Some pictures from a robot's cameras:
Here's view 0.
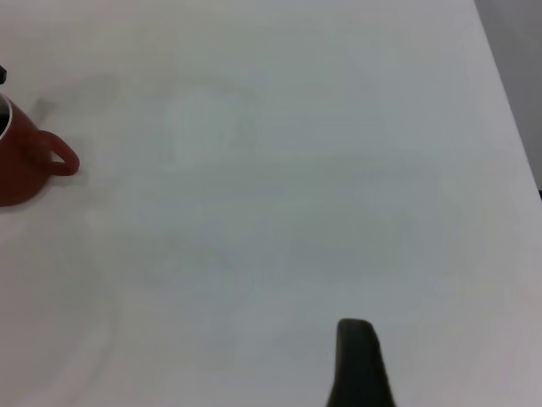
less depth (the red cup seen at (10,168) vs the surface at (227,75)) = the red cup seen at (10,168)
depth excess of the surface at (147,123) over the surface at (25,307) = 9.6 cm
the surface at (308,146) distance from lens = 56.8 cm
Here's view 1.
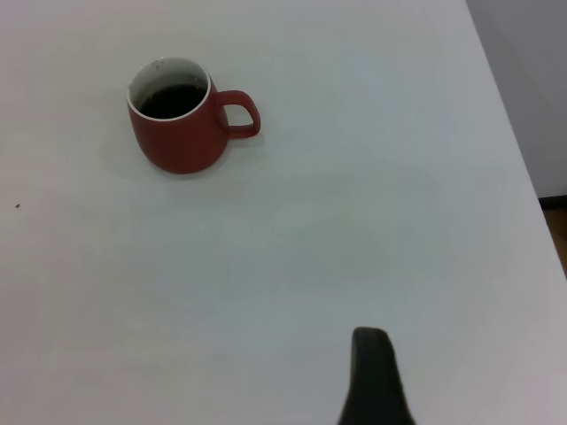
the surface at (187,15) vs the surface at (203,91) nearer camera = the surface at (203,91)
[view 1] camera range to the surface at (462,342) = 46.8 cm
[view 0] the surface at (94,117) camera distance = 59.3 cm
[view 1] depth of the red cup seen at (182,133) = 50.0 cm
